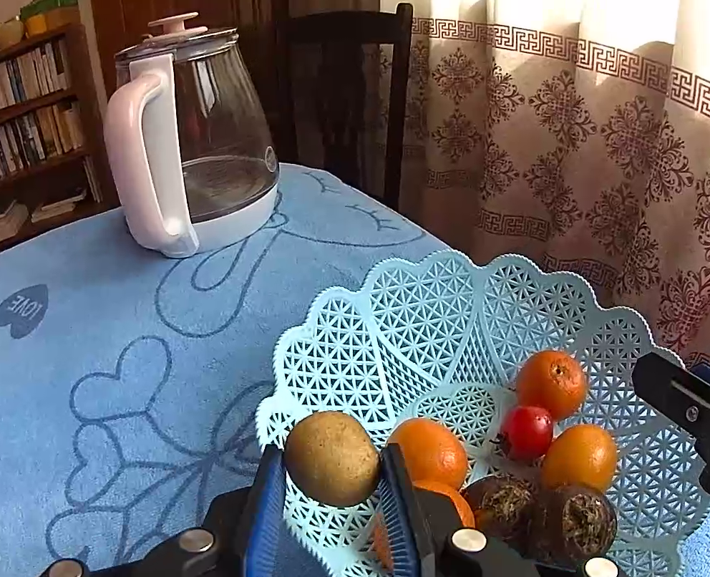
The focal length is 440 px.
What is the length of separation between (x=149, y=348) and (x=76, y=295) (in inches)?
4.65

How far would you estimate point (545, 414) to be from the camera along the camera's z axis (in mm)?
198

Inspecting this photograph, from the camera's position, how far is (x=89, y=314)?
299 mm

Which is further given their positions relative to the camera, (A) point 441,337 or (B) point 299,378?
(A) point 441,337

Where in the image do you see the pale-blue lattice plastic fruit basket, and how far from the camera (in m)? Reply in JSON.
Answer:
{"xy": [407, 315], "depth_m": 0.257}

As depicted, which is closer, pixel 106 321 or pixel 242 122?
pixel 106 321

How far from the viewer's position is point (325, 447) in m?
0.105

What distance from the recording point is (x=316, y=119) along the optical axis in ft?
4.272

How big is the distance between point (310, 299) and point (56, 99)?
5.465 feet

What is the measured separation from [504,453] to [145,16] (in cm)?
196.6

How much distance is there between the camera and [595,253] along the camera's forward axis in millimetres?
739

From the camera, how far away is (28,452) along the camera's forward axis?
0.647ft

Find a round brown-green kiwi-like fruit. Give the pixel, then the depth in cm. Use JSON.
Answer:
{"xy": [330, 459], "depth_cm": 10.3}

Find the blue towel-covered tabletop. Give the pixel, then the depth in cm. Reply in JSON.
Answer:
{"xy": [0, 444], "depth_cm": 19.9}

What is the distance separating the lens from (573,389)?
20.6 cm

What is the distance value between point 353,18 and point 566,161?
2.257 feet

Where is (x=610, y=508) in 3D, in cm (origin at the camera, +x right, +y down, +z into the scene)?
(10.9, 8.8, 14.5)

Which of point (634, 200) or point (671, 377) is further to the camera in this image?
point (634, 200)

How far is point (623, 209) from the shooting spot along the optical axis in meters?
0.680

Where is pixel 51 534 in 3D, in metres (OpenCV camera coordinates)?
(-0.157, 0.122, 0.160)
